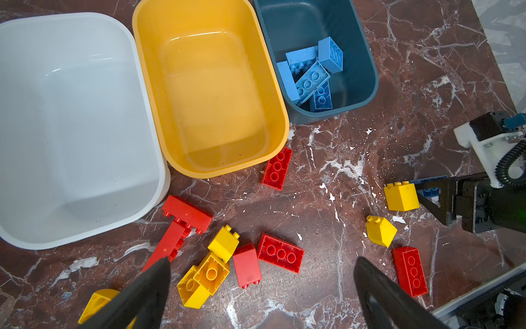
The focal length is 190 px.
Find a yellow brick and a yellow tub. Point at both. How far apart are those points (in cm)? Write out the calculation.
Yellow brick: at (194, 294), depth ≈ 23.1 cm
Yellow tub: at (222, 119), depth ≈ 29.8 cm
Difference across the image ≈ 22.0 cm
Depth difference = 29.8 − 23.1 = 6.7 cm
Distance = √(difference across the image² + depth difference²) = √(22.0² + 6.7²) = 23.0 cm
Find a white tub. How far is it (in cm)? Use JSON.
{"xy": [85, 175], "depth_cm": 25.4}
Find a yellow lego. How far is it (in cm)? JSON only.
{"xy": [400, 192], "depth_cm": 30.6}
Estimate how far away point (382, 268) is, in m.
0.312
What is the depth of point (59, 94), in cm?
26.2
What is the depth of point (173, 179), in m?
0.275
